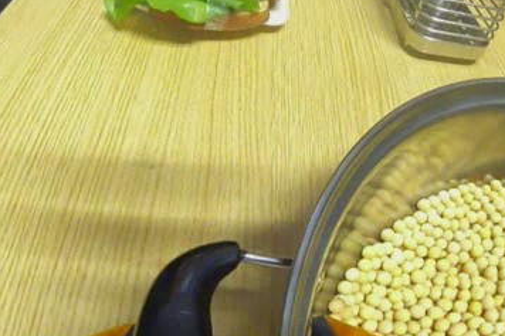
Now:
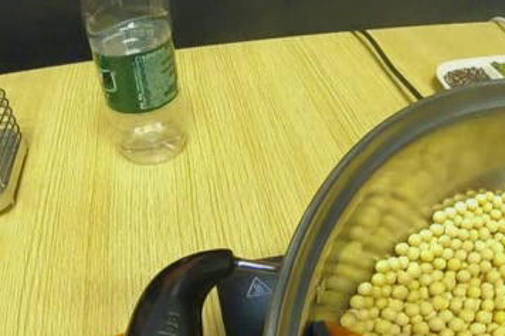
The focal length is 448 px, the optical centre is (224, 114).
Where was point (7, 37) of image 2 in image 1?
out of view
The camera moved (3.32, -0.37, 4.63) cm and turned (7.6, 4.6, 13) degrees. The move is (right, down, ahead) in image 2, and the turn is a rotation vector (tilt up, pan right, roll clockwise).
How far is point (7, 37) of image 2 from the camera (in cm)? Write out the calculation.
Same point in image 1: out of view, so can't triangulate
Depth ≈ 50.5 cm
